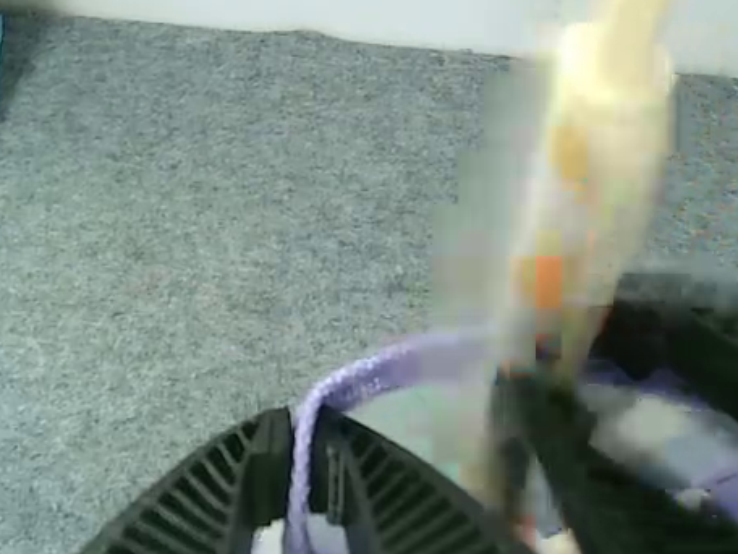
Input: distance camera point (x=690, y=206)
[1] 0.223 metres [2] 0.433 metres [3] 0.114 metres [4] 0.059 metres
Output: [2]
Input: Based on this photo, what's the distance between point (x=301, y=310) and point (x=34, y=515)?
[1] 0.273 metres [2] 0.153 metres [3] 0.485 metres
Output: [2]
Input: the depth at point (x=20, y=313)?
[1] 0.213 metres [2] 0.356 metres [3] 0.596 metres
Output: [2]
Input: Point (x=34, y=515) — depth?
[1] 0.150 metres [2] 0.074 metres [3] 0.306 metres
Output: [3]
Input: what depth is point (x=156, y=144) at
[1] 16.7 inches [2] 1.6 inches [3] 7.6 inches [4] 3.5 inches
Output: [1]
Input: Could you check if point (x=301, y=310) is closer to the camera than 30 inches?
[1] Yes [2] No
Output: [1]
